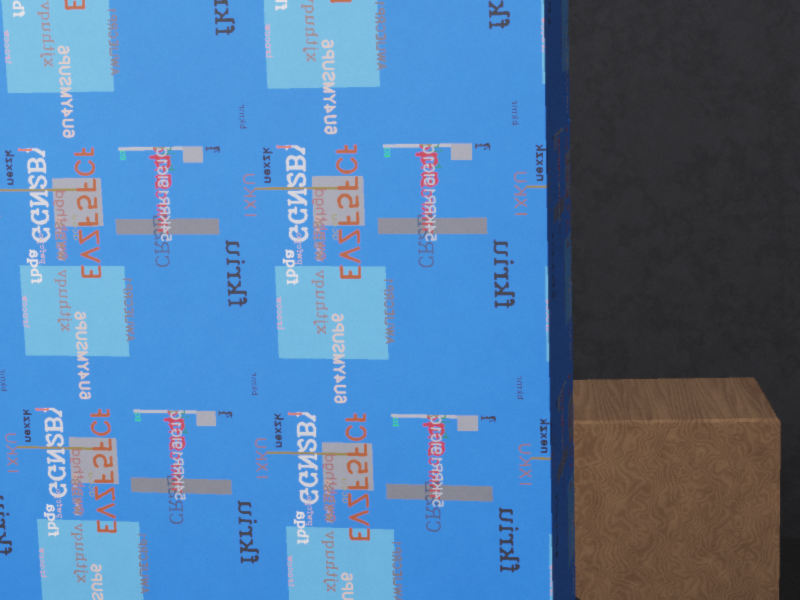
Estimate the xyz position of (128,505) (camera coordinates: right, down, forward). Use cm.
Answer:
(-6.2, 4.7, 41.4)

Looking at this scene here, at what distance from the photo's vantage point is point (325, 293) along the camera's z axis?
1.298 ft

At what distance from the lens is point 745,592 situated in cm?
252.2

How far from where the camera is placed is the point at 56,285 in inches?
16.03

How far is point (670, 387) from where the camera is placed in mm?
2675

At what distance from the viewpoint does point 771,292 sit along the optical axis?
3458mm

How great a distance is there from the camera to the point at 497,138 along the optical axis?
0.382 m

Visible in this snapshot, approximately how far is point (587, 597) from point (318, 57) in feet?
7.285

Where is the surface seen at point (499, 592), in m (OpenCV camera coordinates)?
(0.022, 0.065, 0.401)

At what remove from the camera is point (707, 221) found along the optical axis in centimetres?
346.1

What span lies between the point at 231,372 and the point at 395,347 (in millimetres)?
38

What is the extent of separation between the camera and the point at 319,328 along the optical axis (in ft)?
1.304

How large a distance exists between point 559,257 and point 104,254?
103 mm

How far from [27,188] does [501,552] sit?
0.134 metres

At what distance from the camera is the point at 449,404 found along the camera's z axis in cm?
39.5

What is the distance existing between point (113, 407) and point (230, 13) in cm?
9.3

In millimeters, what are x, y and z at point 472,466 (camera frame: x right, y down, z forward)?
(16, 37, 397)

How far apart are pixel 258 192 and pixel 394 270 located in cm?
3.4
